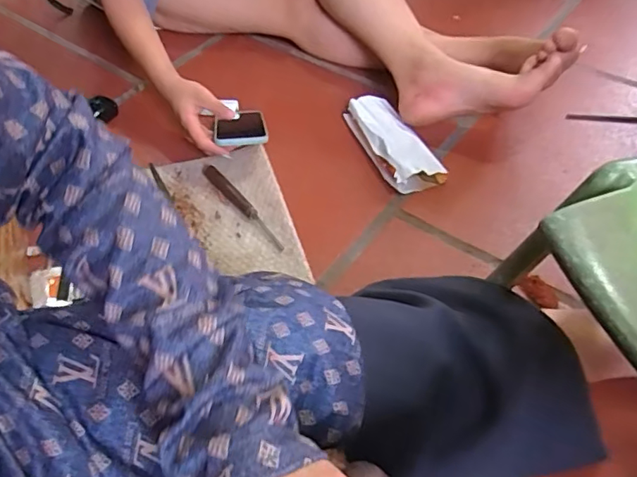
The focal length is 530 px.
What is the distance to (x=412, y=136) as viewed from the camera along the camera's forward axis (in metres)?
0.850

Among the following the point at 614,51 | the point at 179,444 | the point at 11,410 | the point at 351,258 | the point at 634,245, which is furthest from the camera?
the point at 614,51

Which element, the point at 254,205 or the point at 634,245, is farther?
the point at 254,205

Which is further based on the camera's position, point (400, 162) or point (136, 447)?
point (400, 162)

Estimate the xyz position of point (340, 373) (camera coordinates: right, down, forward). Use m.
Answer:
(0.014, 0.101, 0.412)

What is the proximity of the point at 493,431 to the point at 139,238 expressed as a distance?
357 millimetres

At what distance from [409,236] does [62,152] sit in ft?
1.720

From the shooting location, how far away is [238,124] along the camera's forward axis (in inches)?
34.78

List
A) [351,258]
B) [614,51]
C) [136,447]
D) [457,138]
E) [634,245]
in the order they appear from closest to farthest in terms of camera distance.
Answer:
[136,447] < [634,245] < [351,258] < [457,138] < [614,51]

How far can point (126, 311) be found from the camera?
30.4 cm

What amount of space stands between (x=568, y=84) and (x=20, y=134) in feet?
3.000

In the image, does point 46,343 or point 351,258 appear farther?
point 351,258

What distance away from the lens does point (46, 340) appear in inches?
14.07

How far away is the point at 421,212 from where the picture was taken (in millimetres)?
774

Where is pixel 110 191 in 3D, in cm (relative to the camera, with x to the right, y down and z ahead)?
(-12.8, -2.9, 31.4)

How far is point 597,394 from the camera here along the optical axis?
1.936 feet

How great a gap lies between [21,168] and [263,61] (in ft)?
2.562

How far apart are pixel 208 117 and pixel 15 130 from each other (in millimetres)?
612

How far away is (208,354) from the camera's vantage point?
30.0 cm

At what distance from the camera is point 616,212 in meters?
0.426

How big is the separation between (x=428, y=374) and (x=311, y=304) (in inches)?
4.65

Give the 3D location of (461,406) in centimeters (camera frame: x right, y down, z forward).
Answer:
(11.6, 14.0, 47.9)

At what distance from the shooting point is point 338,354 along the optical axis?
413mm
